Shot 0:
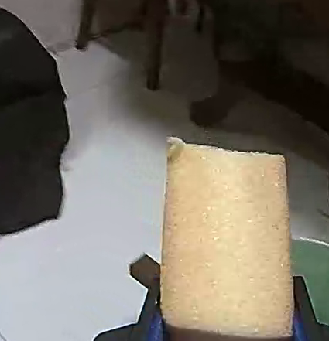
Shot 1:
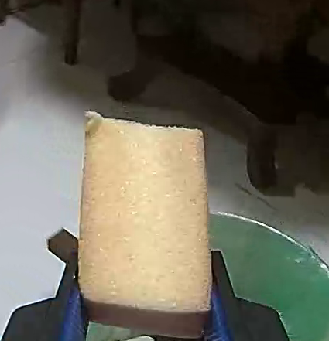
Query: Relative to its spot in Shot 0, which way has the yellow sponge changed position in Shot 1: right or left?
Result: left
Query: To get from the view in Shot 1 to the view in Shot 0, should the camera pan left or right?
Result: left
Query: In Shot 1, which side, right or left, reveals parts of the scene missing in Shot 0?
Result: right
